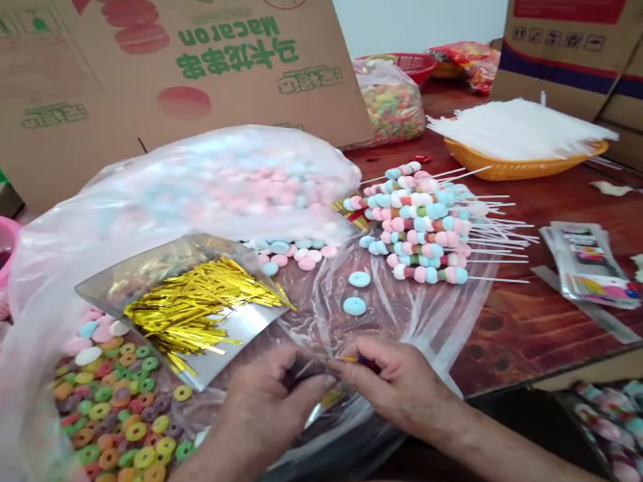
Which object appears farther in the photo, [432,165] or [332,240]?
[432,165]

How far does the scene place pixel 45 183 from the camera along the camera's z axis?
1.851ft

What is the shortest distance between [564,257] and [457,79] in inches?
40.06

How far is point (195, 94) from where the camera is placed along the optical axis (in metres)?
0.536

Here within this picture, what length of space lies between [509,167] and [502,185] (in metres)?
0.062

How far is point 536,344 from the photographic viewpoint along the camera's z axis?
1.241 ft

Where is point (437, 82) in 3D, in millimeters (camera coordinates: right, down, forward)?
(416, -751, 1007)

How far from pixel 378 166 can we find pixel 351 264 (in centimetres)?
32.3

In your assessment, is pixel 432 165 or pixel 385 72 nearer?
pixel 432 165

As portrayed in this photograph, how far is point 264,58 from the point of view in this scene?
20.85 inches

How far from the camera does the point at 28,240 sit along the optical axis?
36.2 cm

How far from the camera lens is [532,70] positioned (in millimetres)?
612

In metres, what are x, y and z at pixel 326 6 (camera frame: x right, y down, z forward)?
(0.010, -0.603, 0.511)

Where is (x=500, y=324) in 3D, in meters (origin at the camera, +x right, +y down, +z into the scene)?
(0.211, 0.127, 0.394)

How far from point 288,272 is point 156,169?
30.3 cm

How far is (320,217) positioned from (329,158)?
0.133 metres

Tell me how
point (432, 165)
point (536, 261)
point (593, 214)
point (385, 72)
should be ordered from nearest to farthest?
point (536, 261)
point (593, 214)
point (432, 165)
point (385, 72)

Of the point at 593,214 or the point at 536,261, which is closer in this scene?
the point at 536,261

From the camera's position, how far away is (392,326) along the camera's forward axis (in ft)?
1.296

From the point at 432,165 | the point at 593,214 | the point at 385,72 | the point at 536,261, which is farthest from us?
the point at 385,72

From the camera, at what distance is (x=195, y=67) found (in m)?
0.511

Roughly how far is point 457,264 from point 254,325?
0.941ft

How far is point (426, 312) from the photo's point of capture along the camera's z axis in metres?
0.402
